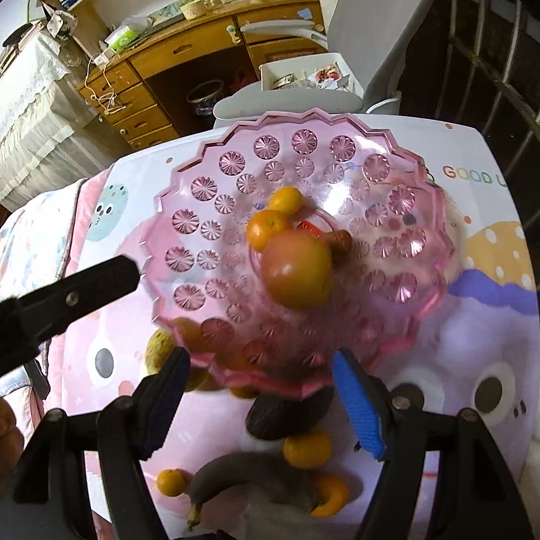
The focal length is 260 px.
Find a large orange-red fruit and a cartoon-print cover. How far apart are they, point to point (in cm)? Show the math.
Large orange-red fruit: at (296, 262), depth: about 18.4 cm
Cartoon-print cover: at (475, 351), depth: about 18.0 cm
Offset in the image plane: about 20.3 cm
Depth offset = 18.4 - 18.0 = 0.4 cm
Straight-line distance = sqrt(offset in the image plane^2 + depth offset^2) = sqrt(20.3^2 + 0.4^2) = 20.3 cm
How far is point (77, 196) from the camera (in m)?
0.641
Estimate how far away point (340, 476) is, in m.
0.184
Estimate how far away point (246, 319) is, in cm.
22.6
